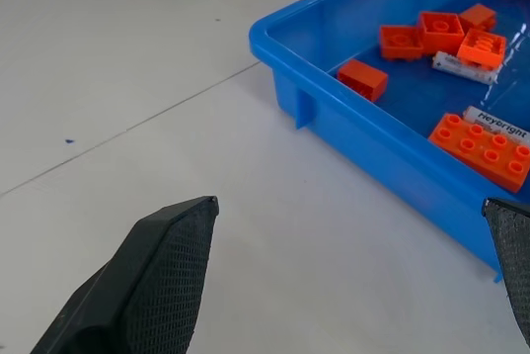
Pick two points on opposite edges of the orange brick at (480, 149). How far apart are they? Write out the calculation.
True size ≈ 5.8 cm
Opposite edges: (436, 127), (527, 173)
Size in pixels = √((527 − 436)² + (173 − 127)²) = 102 px
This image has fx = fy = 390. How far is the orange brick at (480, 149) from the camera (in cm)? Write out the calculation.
Depth = focal length × true size / size in pixels = 390 × 5.8 / 102 = 22.2 cm
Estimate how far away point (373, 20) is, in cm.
29.4
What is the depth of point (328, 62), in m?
0.285
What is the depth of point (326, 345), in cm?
18.0
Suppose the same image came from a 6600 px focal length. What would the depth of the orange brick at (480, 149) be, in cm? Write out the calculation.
Depth = focal length × true size / size in pixels = 6600 × 5.8 / 102 = 375.3 cm
